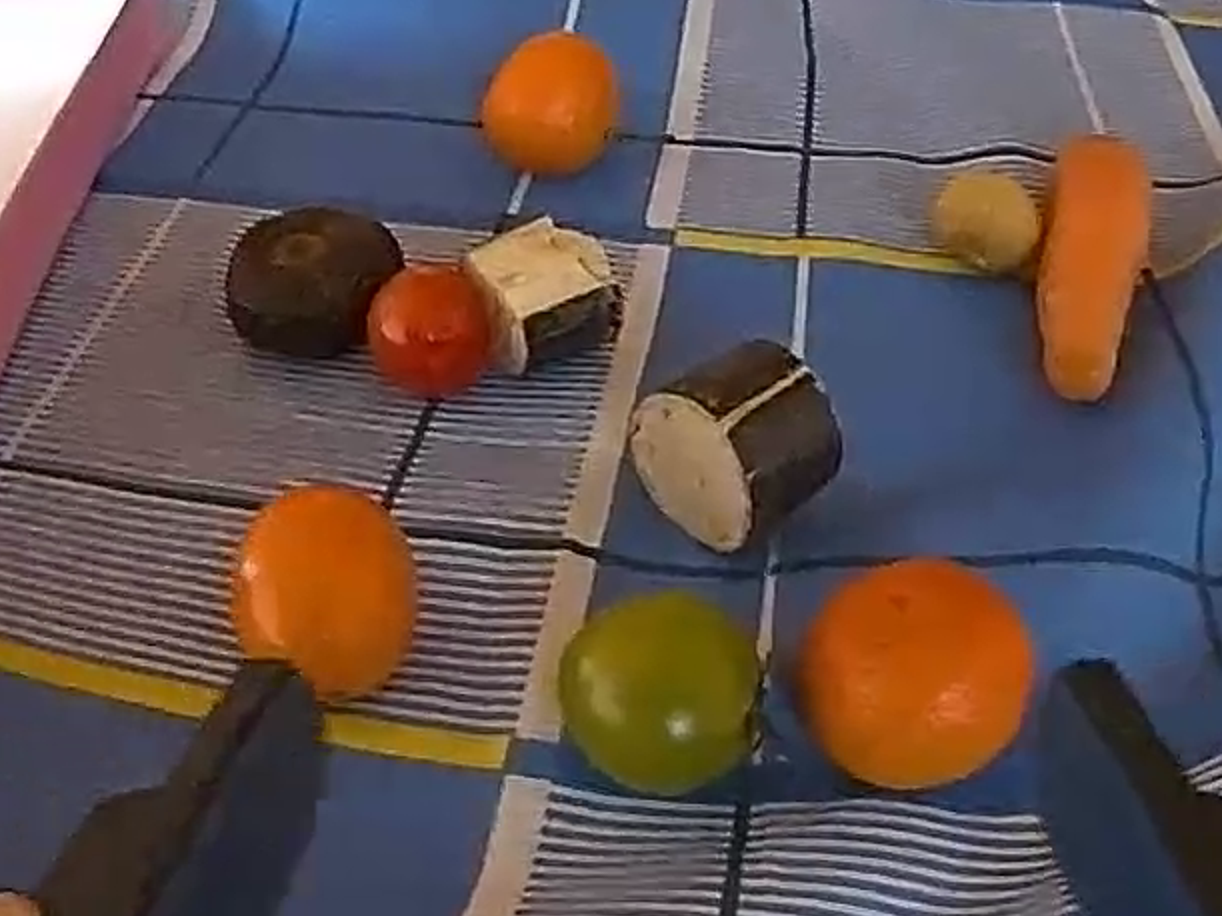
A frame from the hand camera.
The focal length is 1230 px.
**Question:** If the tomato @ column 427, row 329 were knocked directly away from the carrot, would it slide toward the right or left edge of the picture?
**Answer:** Left

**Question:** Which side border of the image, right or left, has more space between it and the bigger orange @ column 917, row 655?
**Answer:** Left

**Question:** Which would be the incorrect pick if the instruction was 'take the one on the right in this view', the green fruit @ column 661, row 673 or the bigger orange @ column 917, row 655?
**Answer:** The green fruit

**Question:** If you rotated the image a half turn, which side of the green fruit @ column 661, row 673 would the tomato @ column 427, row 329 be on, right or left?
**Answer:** Right

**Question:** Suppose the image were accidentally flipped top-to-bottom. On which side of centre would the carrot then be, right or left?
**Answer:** Right

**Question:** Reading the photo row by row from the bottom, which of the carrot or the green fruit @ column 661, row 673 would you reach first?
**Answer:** The green fruit

